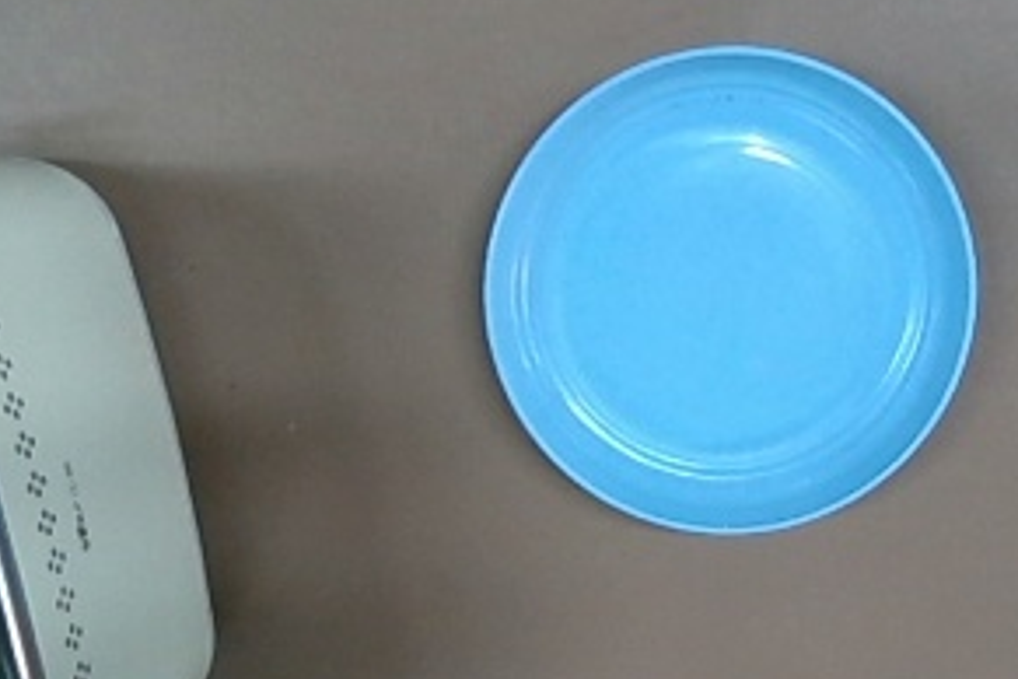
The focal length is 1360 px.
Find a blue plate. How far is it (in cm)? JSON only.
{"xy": [729, 257], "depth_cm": 56.4}
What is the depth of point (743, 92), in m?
0.55
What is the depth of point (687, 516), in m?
0.57
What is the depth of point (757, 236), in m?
0.56
